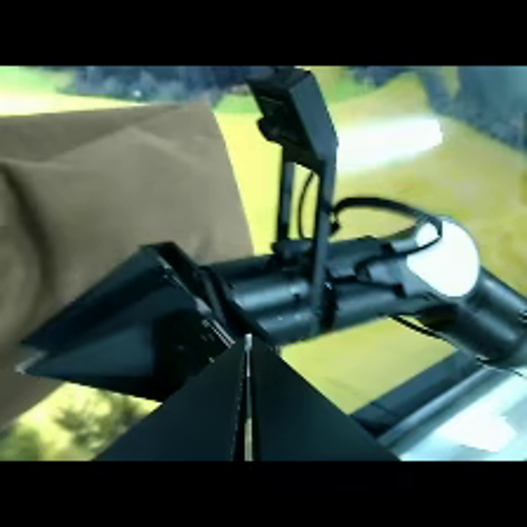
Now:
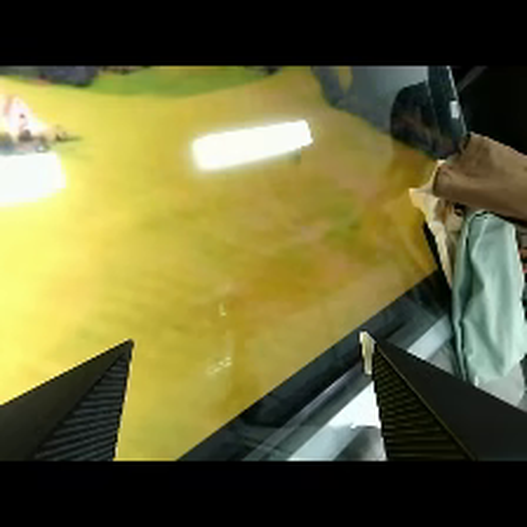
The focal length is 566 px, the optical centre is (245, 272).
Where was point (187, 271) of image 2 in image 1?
hidden
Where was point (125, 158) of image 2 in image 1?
[238, 178]
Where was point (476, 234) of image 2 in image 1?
out of view
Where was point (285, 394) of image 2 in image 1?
[384, 407]
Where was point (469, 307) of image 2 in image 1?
out of view
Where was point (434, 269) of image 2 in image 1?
out of view
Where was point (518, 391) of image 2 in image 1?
out of view
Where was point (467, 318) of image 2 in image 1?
out of view
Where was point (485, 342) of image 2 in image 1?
out of view
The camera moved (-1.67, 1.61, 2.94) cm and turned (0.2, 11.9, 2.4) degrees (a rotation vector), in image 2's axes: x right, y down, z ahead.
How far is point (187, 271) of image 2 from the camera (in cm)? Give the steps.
Same point in image 1: hidden, so can't triangulate
Depth by eye ≈ 57.1 cm
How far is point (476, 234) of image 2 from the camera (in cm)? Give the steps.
Same point in image 1: out of view, so can't triangulate
Depth by eye ≈ 89.6 cm
